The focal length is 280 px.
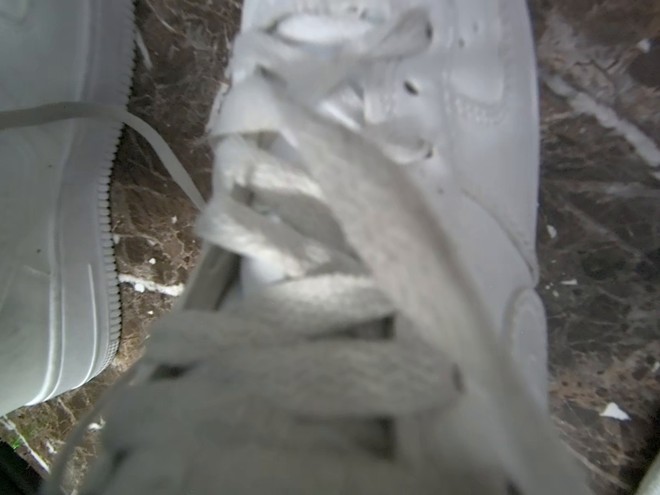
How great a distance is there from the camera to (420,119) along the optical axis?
6.4cm

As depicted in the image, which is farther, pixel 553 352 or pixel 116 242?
pixel 116 242

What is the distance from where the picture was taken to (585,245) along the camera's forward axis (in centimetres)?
10.6

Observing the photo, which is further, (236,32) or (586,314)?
(236,32)

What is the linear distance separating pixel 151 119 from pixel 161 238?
0.066 meters

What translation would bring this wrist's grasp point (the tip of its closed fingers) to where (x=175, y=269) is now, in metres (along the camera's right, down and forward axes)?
(-0.092, -0.040, 0.072)

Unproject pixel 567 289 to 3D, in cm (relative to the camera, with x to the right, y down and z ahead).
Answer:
(9.0, 1.5, 10.8)

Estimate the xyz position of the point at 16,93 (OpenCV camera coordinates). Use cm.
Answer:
(-14.0, -6.4, 12.0)

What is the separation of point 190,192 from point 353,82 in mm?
130

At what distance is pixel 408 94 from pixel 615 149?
0.091m

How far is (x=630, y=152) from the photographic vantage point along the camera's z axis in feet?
0.329

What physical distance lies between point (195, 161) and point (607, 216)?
7.38 inches

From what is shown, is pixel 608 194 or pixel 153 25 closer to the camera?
pixel 608 194

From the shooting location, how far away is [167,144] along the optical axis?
0.161 meters

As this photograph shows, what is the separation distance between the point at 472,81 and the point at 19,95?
0.603 ft

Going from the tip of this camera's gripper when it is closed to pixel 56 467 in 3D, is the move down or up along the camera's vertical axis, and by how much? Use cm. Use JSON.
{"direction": "down", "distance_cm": 11.6}

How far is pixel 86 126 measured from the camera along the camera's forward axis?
148 millimetres

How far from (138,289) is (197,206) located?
2.80 inches

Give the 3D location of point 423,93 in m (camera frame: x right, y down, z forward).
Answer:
(0.021, -0.032, 0.064)

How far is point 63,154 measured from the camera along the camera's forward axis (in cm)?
14.0

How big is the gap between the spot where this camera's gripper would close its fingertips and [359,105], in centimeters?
8.8

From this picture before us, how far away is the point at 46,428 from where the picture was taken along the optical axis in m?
0.217

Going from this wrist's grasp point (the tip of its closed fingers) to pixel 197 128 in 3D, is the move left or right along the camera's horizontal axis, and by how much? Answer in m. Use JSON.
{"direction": "left", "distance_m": 0.072}

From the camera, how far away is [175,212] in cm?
16.3

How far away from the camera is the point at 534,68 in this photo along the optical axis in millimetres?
104

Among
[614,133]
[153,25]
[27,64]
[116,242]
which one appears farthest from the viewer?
[116,242]

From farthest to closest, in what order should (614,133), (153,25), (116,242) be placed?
1. (116,242)
2. (153,25)
3. (614,133)
